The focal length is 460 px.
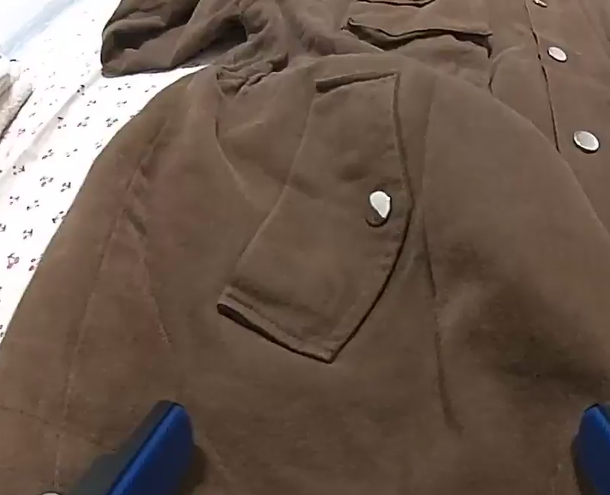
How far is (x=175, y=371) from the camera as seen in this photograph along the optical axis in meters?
0.174

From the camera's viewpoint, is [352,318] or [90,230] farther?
[90,230]

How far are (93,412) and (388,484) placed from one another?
113 millimetres

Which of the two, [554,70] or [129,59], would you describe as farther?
[129,59]

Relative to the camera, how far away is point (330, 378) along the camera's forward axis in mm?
160

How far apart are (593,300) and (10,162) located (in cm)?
43.5

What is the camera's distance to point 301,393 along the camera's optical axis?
0.519 feet

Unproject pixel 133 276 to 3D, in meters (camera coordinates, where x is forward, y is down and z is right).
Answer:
(0.207, 0.012, -0.081)

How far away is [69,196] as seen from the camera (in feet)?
0.976

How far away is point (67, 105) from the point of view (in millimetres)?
388

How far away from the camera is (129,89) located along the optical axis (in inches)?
14.71

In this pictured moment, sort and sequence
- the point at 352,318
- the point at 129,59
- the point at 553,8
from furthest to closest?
the point at 129,59 > the point at 553,8 > the point at 352,318

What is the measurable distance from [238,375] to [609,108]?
24.6 centimetres

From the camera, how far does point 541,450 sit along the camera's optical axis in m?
0.123

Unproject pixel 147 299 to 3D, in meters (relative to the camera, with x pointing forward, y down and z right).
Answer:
(0.200, 0.022, -0.072)

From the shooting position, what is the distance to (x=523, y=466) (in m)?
0.123

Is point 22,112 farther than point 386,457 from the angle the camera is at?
Yes

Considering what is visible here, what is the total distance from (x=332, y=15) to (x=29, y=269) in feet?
0.930

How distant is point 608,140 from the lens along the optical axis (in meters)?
0.205

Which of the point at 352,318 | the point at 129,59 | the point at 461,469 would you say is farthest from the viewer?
the point at 129,59

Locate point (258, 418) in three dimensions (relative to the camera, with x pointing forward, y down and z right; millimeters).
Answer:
(156, 60, -18)

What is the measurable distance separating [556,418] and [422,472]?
48 millimetres

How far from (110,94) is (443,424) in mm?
378
